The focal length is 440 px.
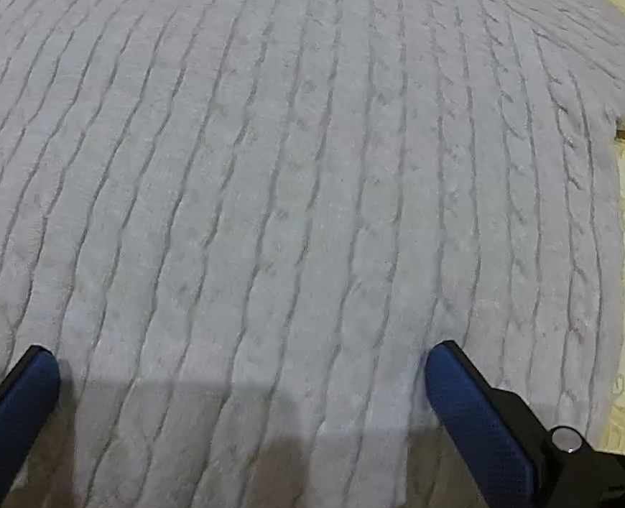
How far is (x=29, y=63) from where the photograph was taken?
0.440 ft

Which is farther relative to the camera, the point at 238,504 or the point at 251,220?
the point at 251,220

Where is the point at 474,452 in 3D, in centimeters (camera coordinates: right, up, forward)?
(3.8, -4.4, 8.8)

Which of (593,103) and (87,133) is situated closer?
(87,133)

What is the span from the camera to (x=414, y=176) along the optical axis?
0.462ft

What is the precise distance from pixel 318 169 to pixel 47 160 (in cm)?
9.0

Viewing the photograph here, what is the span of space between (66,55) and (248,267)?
11.1 cm

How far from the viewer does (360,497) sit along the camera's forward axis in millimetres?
102

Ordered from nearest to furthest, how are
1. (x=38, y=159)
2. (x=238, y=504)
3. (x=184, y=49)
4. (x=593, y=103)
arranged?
(x=238, y=504) < (x=38, y=159) < (x=184, y=49) < (x=593, y=103)

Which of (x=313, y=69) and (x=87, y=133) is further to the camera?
(x=313, y=69)

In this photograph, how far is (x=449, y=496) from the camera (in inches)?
4.11

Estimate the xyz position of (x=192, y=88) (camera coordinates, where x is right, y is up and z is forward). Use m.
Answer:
(-0.041, 0.058, 0.142)

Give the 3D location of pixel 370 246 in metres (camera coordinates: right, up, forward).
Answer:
(0.017, 0.002, 0.130)

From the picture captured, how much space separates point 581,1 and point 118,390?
0.322m

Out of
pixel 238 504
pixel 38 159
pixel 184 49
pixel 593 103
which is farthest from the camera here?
pixel 593 103

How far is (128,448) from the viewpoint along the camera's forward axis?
0.323 feet

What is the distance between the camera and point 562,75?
0.582ft

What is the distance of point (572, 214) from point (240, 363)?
130mm

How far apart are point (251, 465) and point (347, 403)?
2.9 centimetres

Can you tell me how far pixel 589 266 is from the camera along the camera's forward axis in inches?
5.46

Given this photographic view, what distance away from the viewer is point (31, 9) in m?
0.144

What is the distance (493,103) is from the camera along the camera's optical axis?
0.527 ft

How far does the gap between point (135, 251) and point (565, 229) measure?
14.6 centimetres
